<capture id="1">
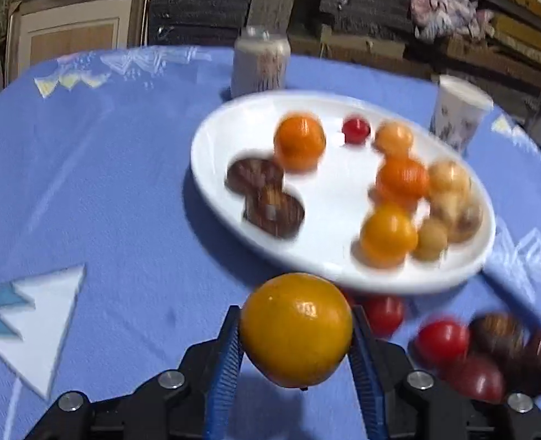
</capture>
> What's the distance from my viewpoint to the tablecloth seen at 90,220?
About 0.229 metres
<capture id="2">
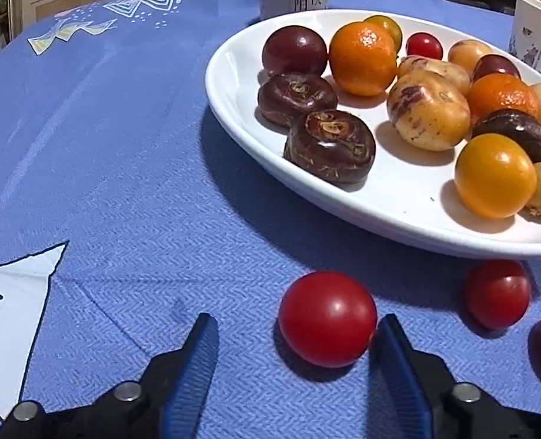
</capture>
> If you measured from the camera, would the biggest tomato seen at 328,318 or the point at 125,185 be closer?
The biggest tomato seen at 328,318
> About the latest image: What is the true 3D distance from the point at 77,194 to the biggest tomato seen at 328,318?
About 0.148 metres
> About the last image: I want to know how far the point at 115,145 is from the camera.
About 0.199 metres
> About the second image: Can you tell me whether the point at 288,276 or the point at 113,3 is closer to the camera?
The point at 288,276
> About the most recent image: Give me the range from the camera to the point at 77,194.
About 0.175 metres
